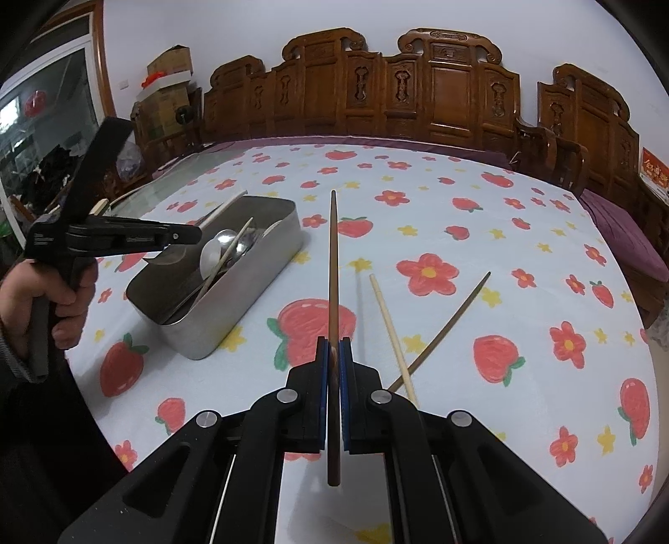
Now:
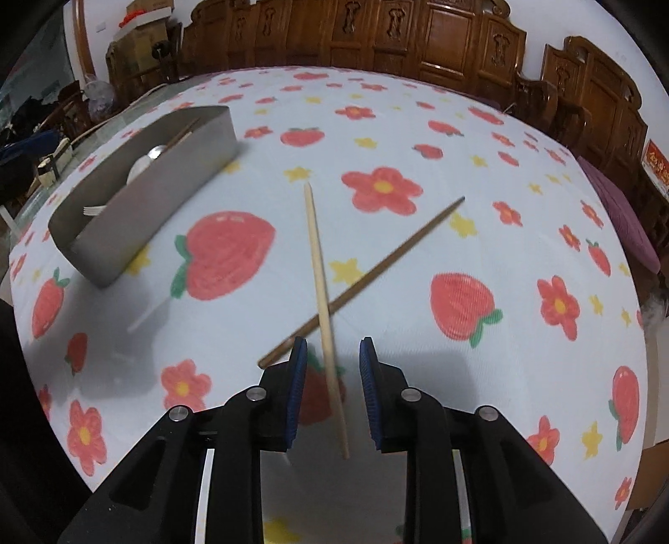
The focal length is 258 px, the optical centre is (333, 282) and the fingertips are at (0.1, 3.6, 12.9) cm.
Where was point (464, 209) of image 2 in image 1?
[490, 282]
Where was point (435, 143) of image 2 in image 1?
[461, 222]
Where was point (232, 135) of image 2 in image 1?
[299, 229]
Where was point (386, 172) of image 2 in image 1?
[429, 258]
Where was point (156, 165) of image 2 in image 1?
[244, 260]
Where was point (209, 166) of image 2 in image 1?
[283, 258]
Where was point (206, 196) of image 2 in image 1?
[285, 284]
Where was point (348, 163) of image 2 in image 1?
[398, 252]
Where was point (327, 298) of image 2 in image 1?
[406, 364]
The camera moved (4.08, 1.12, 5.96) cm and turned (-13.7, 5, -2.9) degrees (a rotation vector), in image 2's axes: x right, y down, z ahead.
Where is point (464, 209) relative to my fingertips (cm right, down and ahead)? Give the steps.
Match in image 1: (490, 282)
Lens distortion: too large to triangulate
Depth by eye: about 19.5 cm
Right of the camera: about 11.3 cm
Down from the camera: about -6.3 cm
Offset = (right, down, depth) - fingertips = (11.3, -6.3, 19.5) - (0.1, 3.6, 12.9) = (11.2, -9.9, 6.6) cm
Would the fingertips close on that exact spot? no
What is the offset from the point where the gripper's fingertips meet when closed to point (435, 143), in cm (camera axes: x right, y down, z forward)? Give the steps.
Match in image 1: (461, 222)
Lens distortion: too large to triangulate
Depth by eye: about 25.9 cm
Right of the camera: about 12.3 cm
Down from the camera: about -16.6 cm
Offset = (right, down, depth) - fingertips = (12.3, -16.6, 25.9) - (0.1, 3.6, 12.9) = (12.2, -20.2, 13.0) cm
Would the fingertips close on that exact spot? no
